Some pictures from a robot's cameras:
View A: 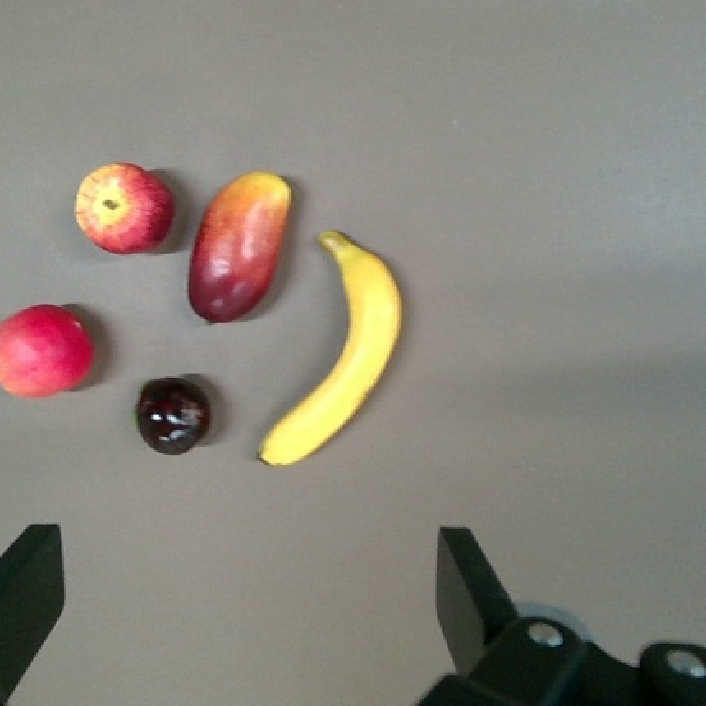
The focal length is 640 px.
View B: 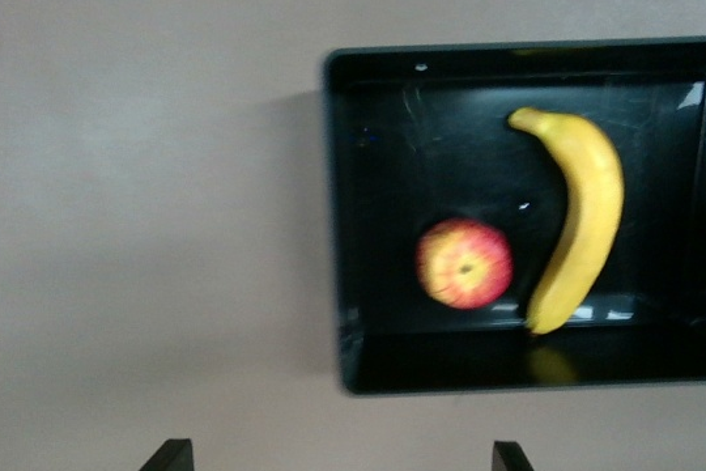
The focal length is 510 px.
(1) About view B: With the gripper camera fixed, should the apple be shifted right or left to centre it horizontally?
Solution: Left.
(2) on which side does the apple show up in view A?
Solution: Left.
